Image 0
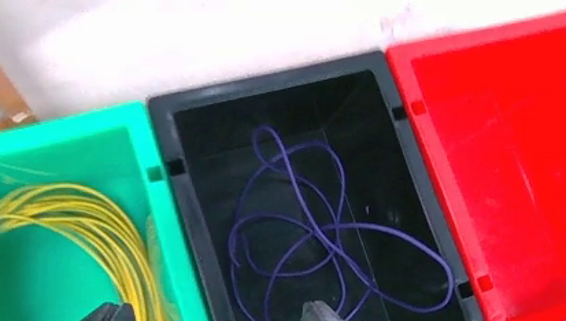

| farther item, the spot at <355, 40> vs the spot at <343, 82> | spot at <355, 40> |
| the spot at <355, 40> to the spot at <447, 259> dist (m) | 0.17 |
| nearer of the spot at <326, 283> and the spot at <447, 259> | spot at <447, 259> |
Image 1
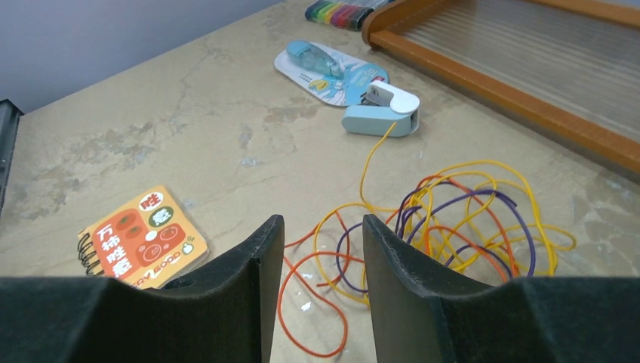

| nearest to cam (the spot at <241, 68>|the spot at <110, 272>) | spot at <110, 272> |
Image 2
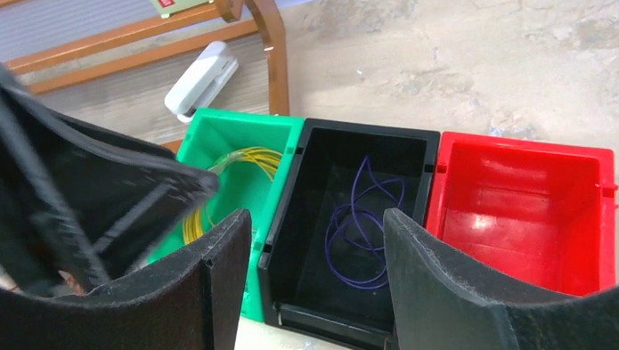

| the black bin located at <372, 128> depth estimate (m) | 0.33 |
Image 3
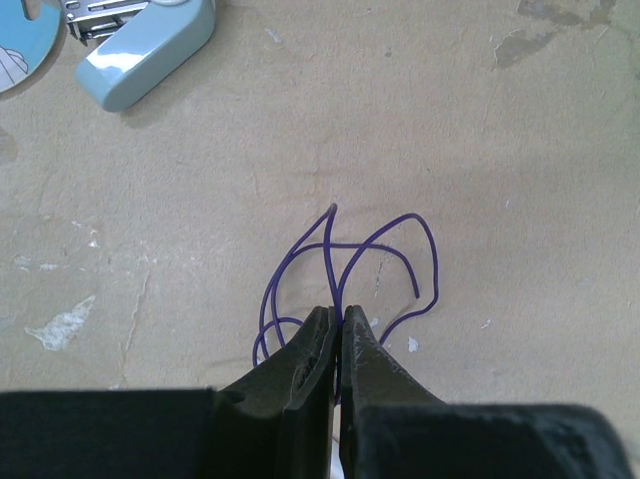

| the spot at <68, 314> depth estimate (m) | 0.20 |
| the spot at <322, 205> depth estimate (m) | 0.20 |
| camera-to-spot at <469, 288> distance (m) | 0.20 |
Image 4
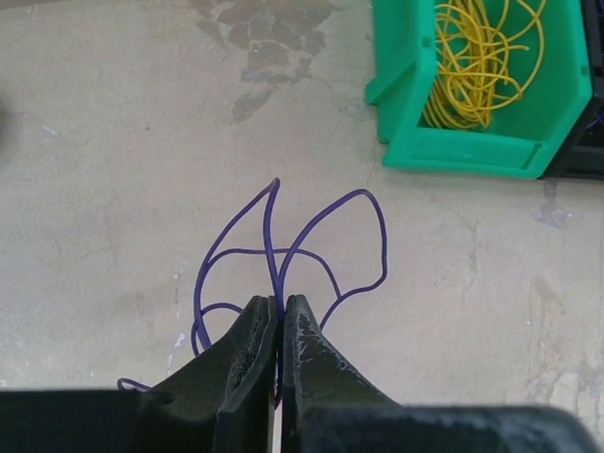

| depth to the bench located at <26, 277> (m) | 0.26 |
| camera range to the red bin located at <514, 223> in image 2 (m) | 0.34 |
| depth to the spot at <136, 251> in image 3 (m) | 0.20 |
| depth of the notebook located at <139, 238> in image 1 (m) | 0.27 |
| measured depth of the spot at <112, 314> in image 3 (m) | 0.20 |
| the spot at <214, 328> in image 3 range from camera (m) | 0.20 |
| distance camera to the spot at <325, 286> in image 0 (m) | 0.33 |
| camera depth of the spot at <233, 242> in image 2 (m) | 0.12 |
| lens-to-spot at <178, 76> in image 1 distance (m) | 0.46 |
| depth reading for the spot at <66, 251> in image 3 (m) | 0.20 |
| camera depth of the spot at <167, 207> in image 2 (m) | 0.19 |
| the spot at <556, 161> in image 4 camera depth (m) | 0.33 |
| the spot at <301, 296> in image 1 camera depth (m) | 0.22 |
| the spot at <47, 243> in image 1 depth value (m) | 0.30 |
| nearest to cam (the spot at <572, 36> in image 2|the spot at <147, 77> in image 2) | spot at <572, 36> in image 2 |
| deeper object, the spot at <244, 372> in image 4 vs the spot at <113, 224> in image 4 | spot at <113, 224> in image 4 |
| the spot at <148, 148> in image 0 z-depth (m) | 0.26 |
